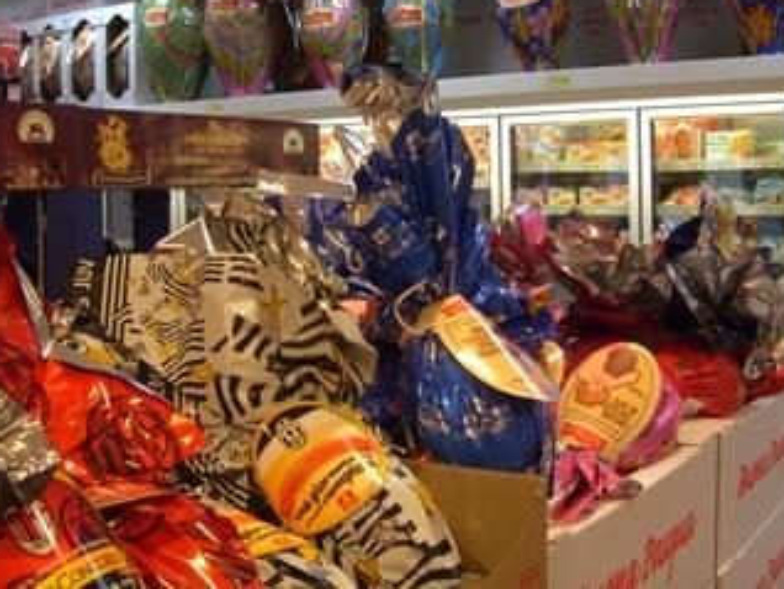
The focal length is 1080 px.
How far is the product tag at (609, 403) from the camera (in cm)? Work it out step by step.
Edge pixels: (640, 344), (597, 454)
Actual size: about 15.9 cm
Size in the image = sqrt((640 - 597)^2 + (454 - 344)^2) = 118 px
Depth = focal length * actual size / size in the image = 1080 * 15.9 / 118 = 145.5 cm
